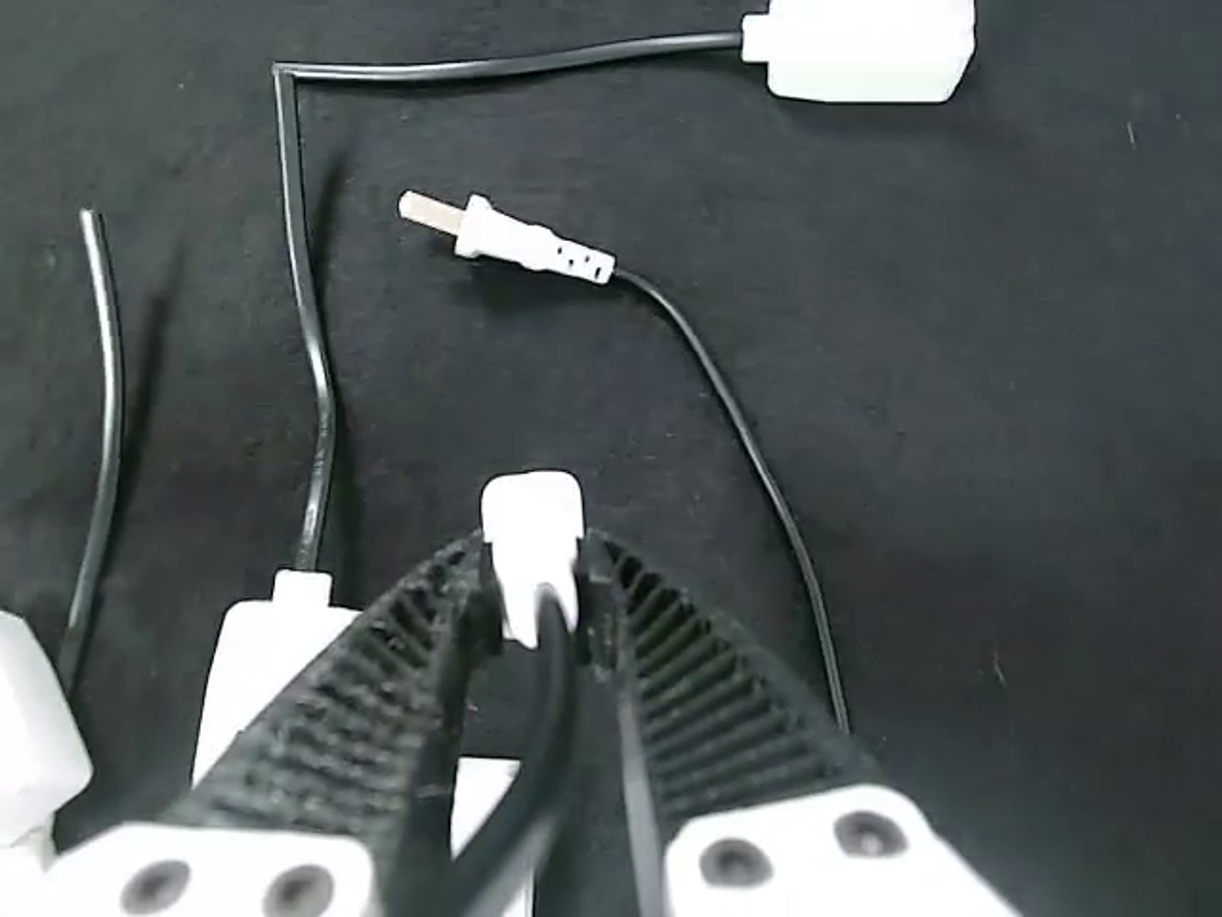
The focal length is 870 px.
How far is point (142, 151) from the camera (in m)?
0.236
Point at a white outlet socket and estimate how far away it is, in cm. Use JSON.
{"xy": [860, 48], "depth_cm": 21.9}
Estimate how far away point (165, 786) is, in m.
0.196
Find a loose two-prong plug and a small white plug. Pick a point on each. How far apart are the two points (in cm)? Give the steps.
Loose two-prong plug: pixel (506, 232), depth ~ 20.7 cm
Small white plug: pixel (529, 535), depth ~ 13.2 cm
Gap across the image ~ 6.6 cm
Depth gap = 20.7 - 13.2 = 7.5 cm
Distance = sqrt(gap across the image**2 + depth gap**2) = sqrt(6.6**2 + 7.5**2) = 10.0 cm
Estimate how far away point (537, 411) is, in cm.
21.4
